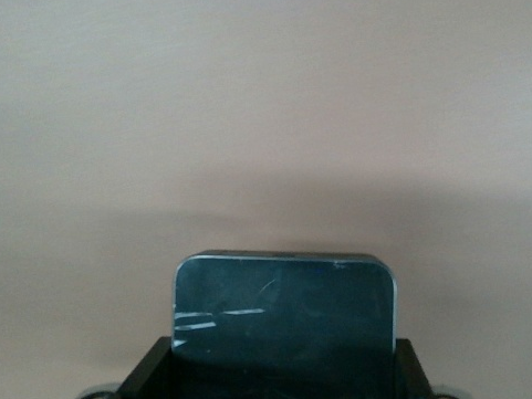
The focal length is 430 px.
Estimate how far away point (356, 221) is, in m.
0.226
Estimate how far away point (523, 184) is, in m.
0.229
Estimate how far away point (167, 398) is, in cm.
14.0
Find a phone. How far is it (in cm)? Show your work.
Position in the image: (284, 336)
Edges: (174, 356), (393, 356)
Span in the image = 393 - 174 = 219 px
Actual span ≈ 7.0 cm
Depth = focal length * actual span / span in the image = 430 * 7.0 / 219 = 13.7 cm
